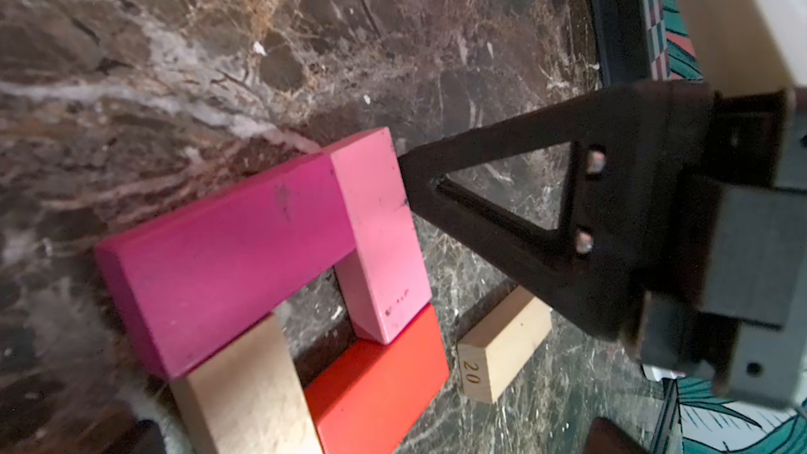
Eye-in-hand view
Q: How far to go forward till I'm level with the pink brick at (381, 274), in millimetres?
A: 50 millimetres
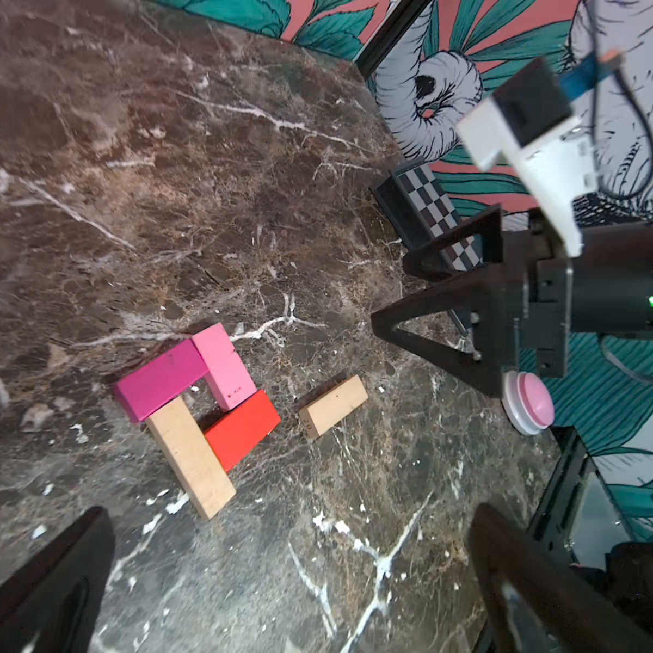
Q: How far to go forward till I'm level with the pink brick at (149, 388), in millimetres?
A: 139 millimetres
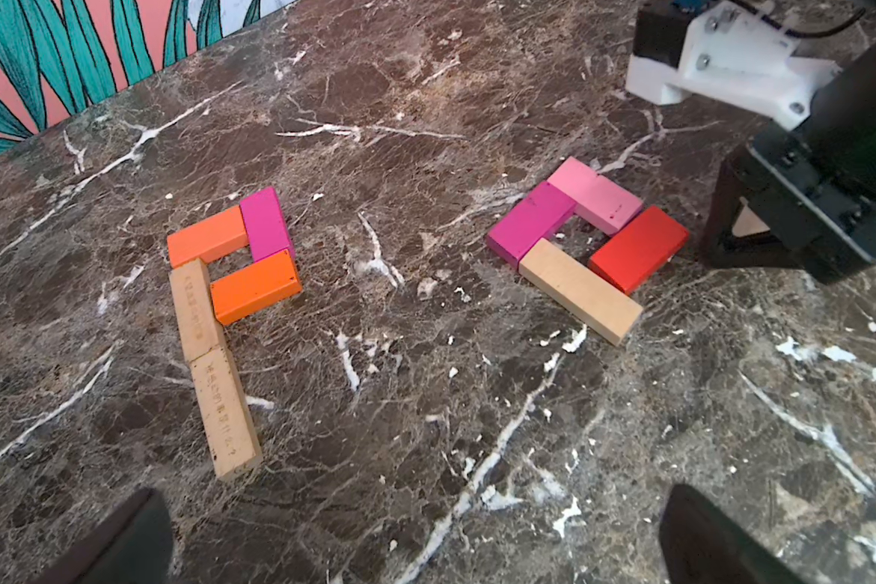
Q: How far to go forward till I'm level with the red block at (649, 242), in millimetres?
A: 226 millimetres
